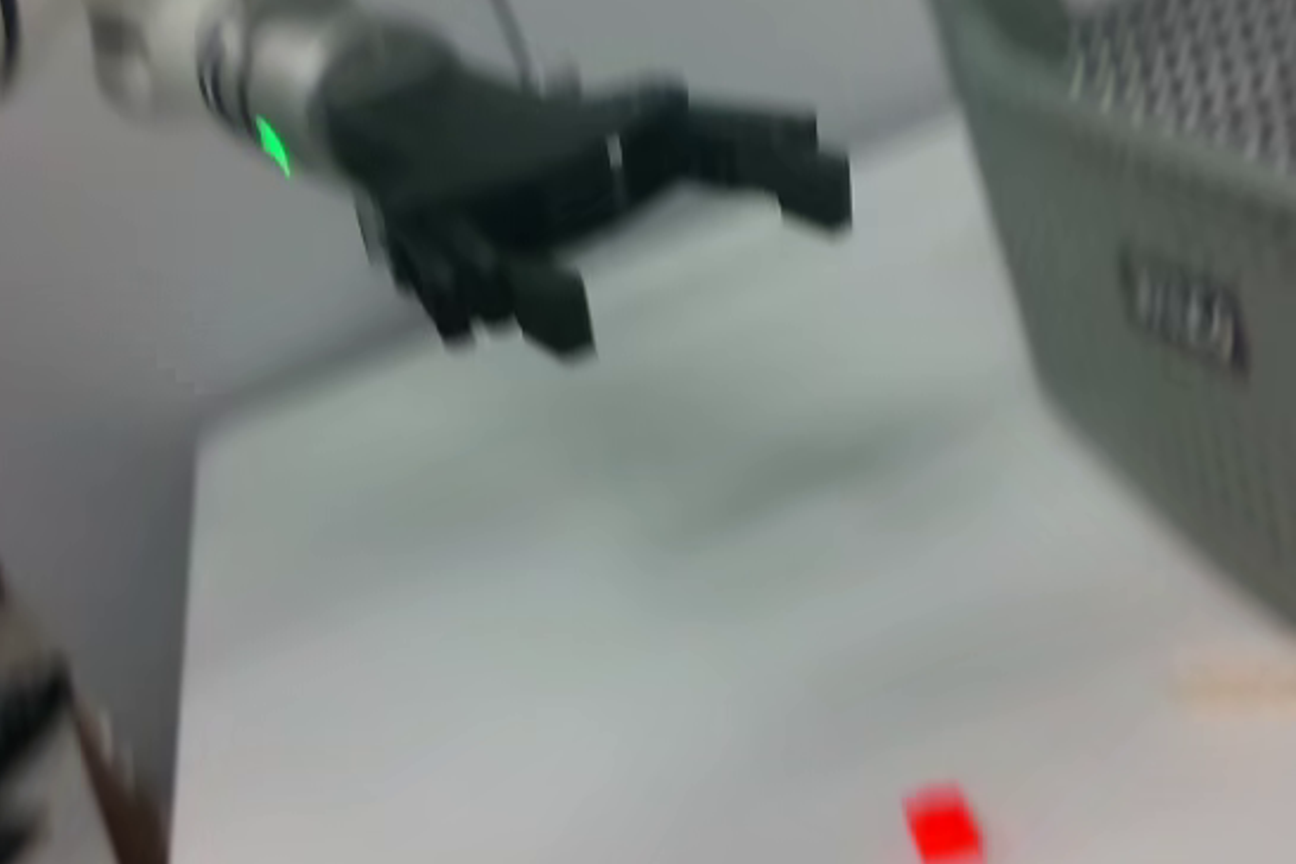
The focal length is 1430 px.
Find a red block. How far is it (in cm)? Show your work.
Pixel: (941, 829)
Edges: (913, 841), (976, 820)
Size in pixels = √((976 − 913)² + (841 − 820)²) = 66 px
Real size ≈ 1.7 cm
Distance = focal length × real size / size in pixels = 1430 × 1.7 / 66 = 36.8 cm
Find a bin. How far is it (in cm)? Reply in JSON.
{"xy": [1154, 238], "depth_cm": 35.7}
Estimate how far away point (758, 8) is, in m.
0.81
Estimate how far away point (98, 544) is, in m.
0.85
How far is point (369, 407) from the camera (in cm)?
76.1
